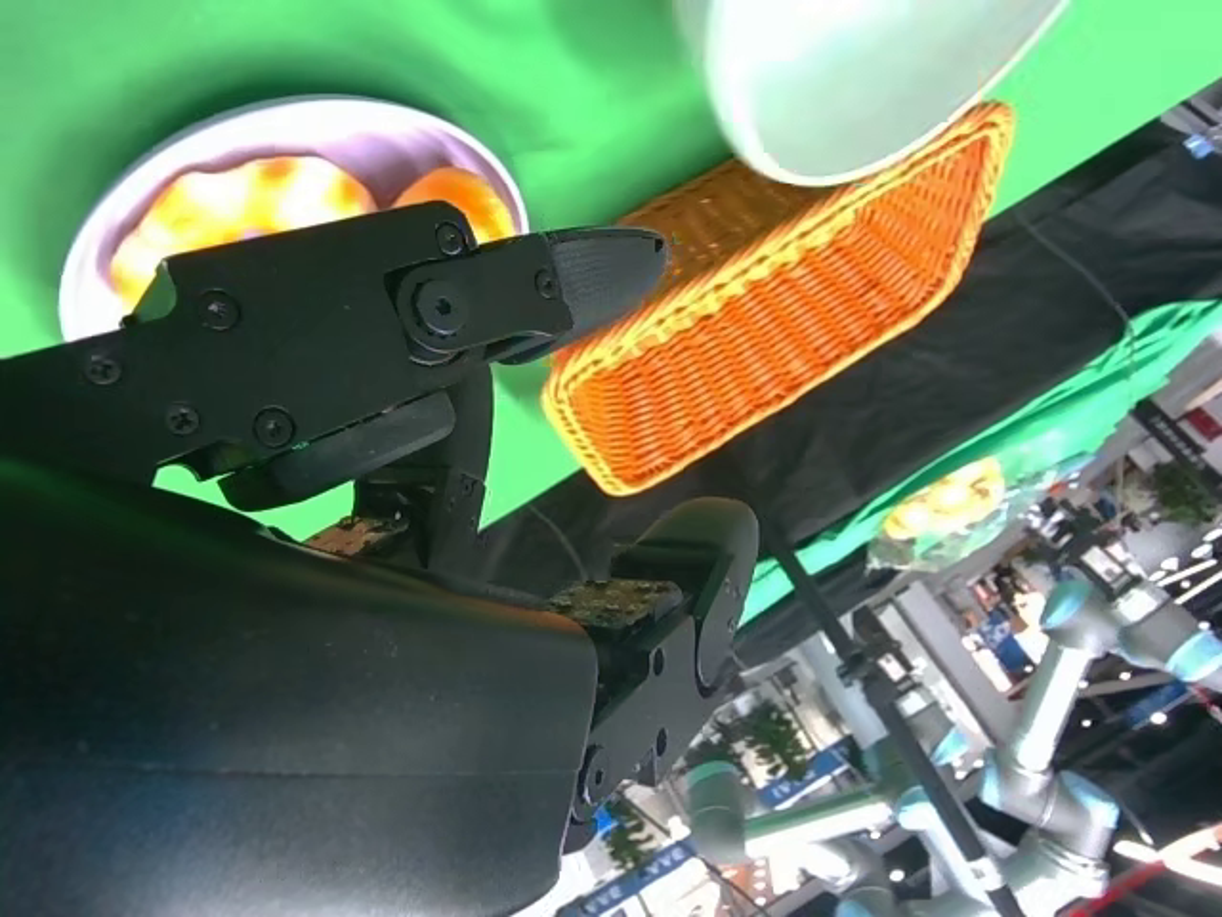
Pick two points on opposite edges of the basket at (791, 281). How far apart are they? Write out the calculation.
True size ≈ 30.1 cm
Opposite edges: (544, 410), (1013, 124)
Size in the image = √((1013 - 544)² + (410 - 124)²) = 549 px
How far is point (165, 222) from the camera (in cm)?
27.6
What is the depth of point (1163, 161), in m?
0.999
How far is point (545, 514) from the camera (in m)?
0.985
